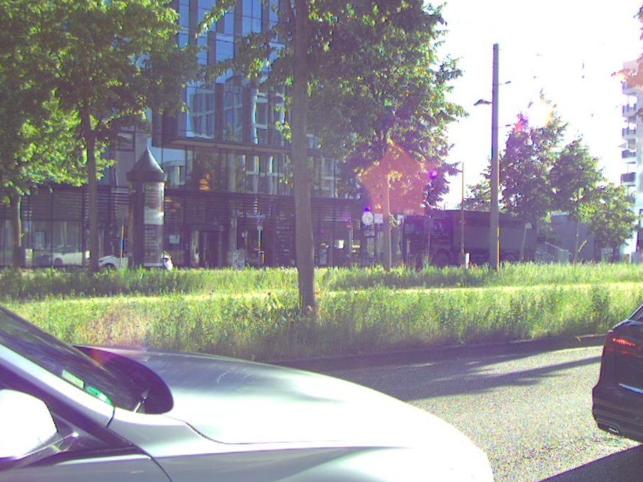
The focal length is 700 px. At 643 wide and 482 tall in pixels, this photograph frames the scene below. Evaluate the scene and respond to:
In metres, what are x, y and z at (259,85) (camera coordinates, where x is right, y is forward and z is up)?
(-0.77, 8.65, 1.85)

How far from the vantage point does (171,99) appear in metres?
20.3

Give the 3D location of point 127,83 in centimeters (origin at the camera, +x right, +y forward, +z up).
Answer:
(-521, 1861, 405)

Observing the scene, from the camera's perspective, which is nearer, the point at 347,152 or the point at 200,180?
the point at 347,152

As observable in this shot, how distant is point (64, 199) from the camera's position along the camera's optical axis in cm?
4303

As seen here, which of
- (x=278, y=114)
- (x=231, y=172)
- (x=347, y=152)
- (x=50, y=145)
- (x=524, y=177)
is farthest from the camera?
(x=231, y=172)

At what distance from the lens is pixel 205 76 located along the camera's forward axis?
29.8 feet

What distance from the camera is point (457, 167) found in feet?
127

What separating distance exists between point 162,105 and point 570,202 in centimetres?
1675

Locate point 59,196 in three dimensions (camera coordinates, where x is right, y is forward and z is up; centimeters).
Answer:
(-1623, 4281, 267)

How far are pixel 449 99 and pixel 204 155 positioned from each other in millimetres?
40635

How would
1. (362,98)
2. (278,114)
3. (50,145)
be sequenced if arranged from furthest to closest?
(50,145), (362,98), (278,114)

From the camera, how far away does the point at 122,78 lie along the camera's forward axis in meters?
18.4

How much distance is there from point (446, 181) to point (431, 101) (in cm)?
1638

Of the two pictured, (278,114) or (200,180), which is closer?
(278,114)

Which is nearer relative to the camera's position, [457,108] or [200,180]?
[457,108]

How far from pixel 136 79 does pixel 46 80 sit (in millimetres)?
2251

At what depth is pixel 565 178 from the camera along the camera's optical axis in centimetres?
2889

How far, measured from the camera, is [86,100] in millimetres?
17292

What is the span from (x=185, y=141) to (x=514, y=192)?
73.5 feet

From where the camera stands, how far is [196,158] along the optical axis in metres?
57.5

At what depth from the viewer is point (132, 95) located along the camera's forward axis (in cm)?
1885

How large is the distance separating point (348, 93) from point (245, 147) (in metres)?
29.5
